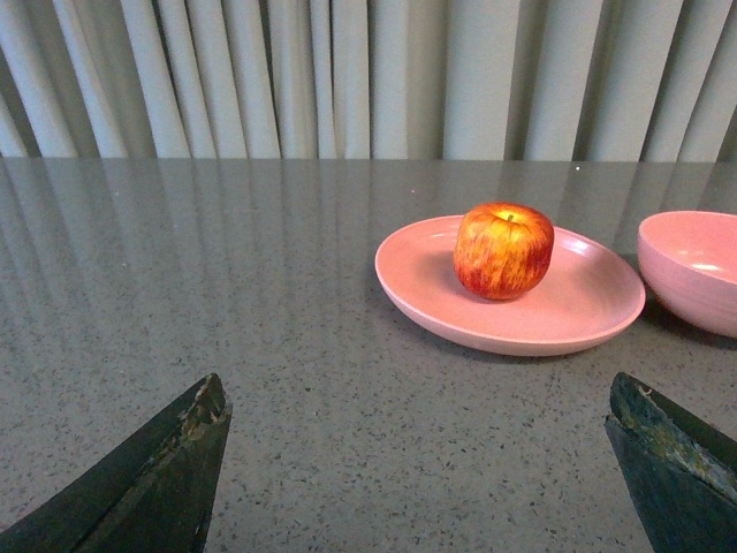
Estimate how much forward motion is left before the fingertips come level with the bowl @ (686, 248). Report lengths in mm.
Approx. 261 mm
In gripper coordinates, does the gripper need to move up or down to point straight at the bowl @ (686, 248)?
Down
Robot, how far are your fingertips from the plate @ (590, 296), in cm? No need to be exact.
Approx. 29 cm
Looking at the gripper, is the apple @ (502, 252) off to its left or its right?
Right
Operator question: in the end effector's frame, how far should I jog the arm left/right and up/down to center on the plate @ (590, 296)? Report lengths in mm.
Right by 159 mm, then down by 112 mm
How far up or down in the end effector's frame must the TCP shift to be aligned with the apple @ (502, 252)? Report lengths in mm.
Down by 67 mm
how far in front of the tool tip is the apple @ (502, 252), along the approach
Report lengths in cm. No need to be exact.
Approx. 20 cm
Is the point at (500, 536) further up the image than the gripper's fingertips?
No
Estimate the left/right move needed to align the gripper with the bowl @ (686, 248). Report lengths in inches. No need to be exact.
Right by 10 in
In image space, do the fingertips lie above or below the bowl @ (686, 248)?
Below
